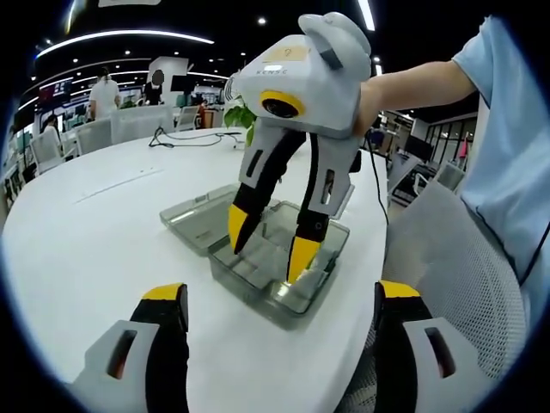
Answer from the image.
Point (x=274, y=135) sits 0.15 m from the camera.
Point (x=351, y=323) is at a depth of 0.17 m.
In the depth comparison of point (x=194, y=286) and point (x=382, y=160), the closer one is point (x=194, y=286).
